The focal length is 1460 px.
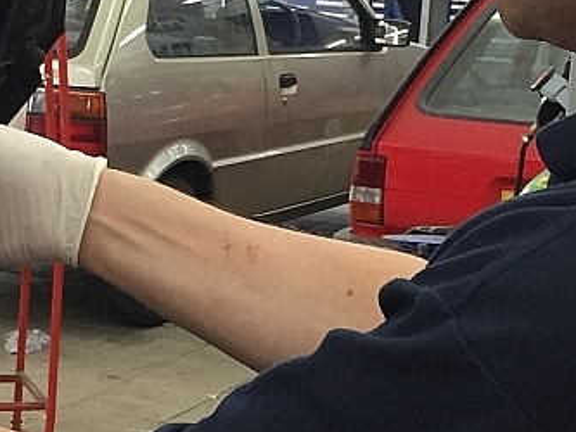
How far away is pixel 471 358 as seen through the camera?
0.89 meters

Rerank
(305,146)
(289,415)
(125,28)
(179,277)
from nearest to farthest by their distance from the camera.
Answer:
1. (289,415)
2. (179,277)
3. (125,28)
4. (305,146)

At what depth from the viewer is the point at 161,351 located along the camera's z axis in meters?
4.82

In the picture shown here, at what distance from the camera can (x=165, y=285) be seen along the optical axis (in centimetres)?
165

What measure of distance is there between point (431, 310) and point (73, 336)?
4.10 m

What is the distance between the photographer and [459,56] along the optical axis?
407 centimetres

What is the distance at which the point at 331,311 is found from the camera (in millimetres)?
1606

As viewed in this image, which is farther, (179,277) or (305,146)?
(305,146)

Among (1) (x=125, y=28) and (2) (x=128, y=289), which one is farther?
(1) (x=125, y=28)

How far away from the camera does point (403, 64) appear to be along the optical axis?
597 centimetres

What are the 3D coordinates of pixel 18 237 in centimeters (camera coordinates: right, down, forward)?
(-32, 3, 170)

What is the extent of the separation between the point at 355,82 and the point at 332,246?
400 centimetres

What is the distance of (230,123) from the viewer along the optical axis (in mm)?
4902

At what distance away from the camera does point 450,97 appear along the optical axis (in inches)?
159

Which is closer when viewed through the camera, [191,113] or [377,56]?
[191,113]

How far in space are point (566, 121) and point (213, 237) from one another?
0.67m

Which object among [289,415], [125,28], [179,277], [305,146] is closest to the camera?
[289,415]

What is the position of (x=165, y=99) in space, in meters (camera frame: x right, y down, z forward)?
(-0.39, -0.37, 4.59)

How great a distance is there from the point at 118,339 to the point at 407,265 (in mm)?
3380

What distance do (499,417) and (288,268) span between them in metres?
0.77

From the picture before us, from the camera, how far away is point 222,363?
15.5ft

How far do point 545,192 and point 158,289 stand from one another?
0.75m

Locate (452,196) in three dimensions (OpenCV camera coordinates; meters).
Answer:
(0.43, -0.05, 3.93)
